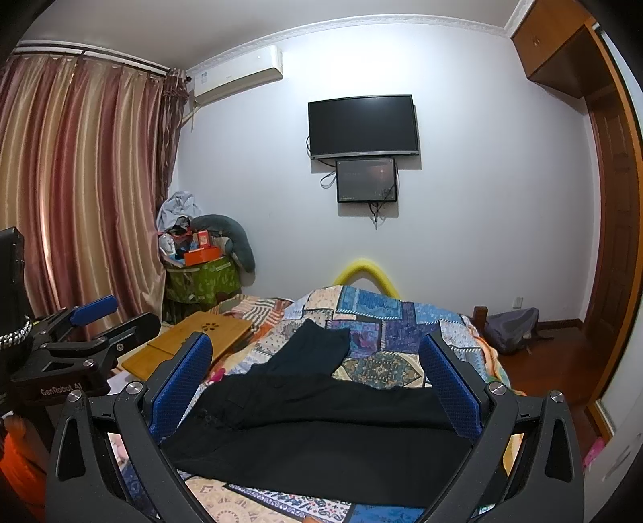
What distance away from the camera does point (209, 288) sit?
5.362ft

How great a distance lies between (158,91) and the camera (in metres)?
1.470

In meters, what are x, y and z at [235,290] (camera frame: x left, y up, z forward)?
(0.658, -0.197, 2.005)

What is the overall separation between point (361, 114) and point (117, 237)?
186.7 centimetres

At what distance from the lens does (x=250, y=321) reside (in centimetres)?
105.2

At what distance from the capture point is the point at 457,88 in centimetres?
118.9

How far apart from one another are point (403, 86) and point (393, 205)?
88.4 cm

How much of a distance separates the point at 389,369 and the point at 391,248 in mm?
1186

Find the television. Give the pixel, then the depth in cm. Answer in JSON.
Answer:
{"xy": [364, 126], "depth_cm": 142.2}

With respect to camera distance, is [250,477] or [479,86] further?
[479,86]

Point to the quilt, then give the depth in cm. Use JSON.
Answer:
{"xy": [382, 318], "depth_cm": 89.7}

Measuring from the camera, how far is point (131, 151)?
138.1 cm

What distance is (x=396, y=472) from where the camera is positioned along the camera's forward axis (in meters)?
0.265

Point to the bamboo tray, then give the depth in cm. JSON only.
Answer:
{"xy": [224, 329], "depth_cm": 96.9}

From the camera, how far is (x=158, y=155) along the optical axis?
1694 mm

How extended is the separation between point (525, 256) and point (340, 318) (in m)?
1.546

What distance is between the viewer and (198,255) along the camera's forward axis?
5.167ft

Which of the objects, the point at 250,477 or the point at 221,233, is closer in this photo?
the point at 250,477

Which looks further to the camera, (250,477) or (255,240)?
(255,240)

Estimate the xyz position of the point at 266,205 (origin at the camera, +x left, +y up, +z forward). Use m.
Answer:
(0.367, 0.465, 1.833)
